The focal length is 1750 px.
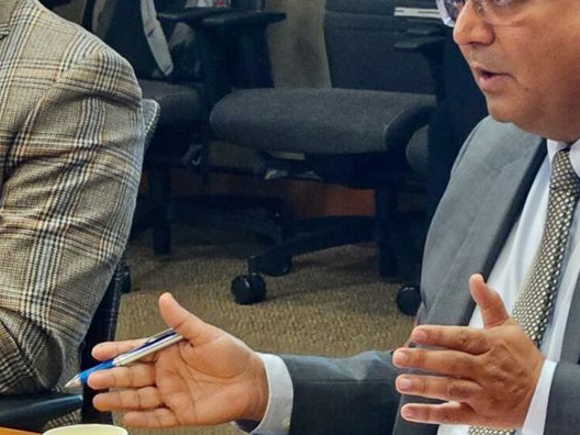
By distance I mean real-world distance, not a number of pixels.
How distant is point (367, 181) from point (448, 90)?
55 cm

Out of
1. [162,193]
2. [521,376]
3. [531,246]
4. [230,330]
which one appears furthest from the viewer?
[162,193]

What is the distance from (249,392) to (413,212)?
3318 millimetres

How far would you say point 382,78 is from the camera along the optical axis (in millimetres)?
5214

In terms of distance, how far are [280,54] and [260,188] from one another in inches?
18.4

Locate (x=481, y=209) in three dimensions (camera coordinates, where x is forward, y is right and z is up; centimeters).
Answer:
(219, 24, 1)

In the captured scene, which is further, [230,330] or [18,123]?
[230,330]

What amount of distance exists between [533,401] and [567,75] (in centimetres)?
41

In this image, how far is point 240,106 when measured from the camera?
16.3 ft

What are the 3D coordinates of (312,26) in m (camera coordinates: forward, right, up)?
(5.68, 0.07, 0.62)

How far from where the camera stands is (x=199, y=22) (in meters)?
5.00

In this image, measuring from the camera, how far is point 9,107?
94.2 inches

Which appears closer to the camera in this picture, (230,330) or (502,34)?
(502,34)

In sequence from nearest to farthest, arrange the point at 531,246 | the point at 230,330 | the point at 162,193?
the point at 531,246, the point at 230,330, the point at 162,193

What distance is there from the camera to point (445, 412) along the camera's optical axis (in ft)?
5.76

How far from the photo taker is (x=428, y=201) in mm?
4570

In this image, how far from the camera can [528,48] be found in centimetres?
200

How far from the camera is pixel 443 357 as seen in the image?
169 centimetres

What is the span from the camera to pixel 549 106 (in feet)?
6.61

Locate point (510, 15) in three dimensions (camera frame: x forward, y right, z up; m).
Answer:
(2.01, 0.25, 0.23)

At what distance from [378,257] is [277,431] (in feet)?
10.7

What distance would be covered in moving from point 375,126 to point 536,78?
2655mm

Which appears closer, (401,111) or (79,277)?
(79,277)
